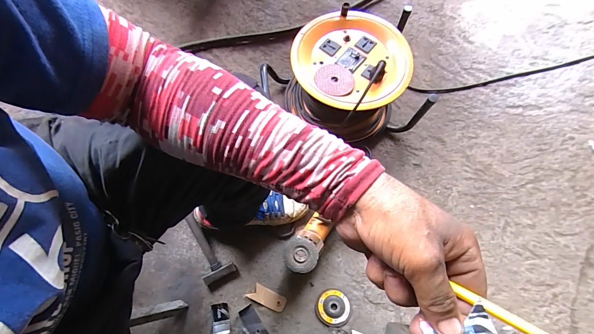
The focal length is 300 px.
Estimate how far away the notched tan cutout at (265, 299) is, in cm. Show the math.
Opposite edges: (247, 293), (282, 311)
Actual size ≈ 9.7 cm
Apparent size = sqrt((282 - 247)^2 + (311 - 293)^2) = 39 px
Depth = focal length * actual size / apparent size = 300 * 9.7 / 39 = 74.6 cm
